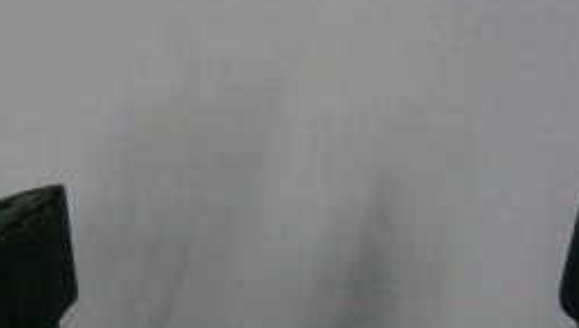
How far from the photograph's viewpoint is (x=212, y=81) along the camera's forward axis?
0.213 metres

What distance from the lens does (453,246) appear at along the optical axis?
0.186m

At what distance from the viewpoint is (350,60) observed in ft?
0.705

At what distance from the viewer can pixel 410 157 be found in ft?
0.654

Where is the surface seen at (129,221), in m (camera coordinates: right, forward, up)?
(-0.063, 0.192, -0.023)

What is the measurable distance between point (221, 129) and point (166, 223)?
44mm

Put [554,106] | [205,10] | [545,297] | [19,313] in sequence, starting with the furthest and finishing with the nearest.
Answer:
[205,10], [554,106], [545,297], [19,313]

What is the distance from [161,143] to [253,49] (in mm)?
57

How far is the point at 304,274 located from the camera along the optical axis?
18.4 centimetres

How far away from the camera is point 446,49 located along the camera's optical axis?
0.708 ft

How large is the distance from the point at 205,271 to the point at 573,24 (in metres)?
0.185

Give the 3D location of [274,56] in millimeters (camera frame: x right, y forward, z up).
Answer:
(-7, 216, 46)

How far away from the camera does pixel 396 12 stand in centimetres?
22.3

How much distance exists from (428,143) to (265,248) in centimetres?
7.7

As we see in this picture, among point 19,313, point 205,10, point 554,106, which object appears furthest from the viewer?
point 205,10

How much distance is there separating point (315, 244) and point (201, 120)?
0.070 metres

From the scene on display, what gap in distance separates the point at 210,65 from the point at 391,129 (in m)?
0.081

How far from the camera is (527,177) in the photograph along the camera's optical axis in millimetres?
195

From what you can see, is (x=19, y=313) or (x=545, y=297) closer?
(x=19, y=313)

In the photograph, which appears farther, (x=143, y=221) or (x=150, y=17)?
(x=150, y=17)

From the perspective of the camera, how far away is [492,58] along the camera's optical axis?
0.214m

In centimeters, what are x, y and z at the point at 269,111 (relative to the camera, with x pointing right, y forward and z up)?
(-0.8, 20.7, 2.2)
